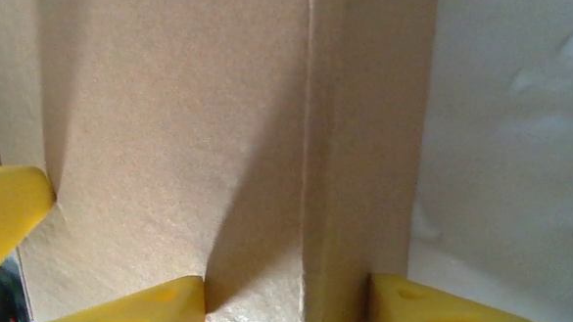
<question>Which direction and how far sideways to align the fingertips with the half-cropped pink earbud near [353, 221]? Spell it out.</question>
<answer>Half-cropped pink earbud not visible.</answer>
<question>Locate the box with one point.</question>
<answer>[184, 106]</answer>
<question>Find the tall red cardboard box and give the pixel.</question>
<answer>No tall red cardboard box in this image.</answer>
